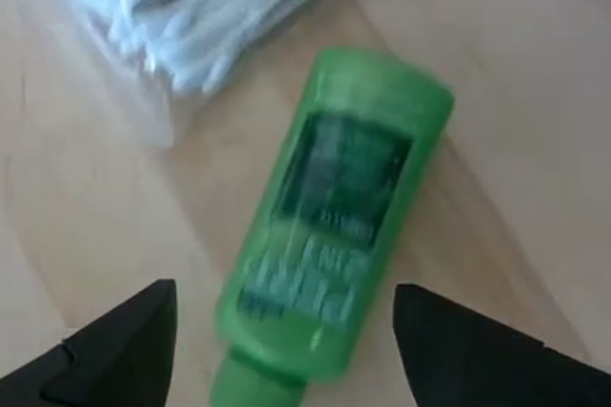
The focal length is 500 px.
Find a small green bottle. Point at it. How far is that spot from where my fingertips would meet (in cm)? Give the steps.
Where the fingertips would meet: pixel (287, 302), depth ≈ 11.0 cm
Small green bottle: pixel (330, 226), depth ≈ 12.0 cm
Ahead = object depth − fingertip depth = 12.0 − 11.0 = 1.0 cm
Right of the fingertips ≈ 1.1 cm
Down from the fingertips ≈ -1.6 cm
Straight-line distance = √(ahead² + right² + down²) = √(1.0² + 1.1² + (-1.6)²) = 2.2 cm
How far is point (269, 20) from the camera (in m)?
0.14
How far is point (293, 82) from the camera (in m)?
0.15
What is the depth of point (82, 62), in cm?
15.1
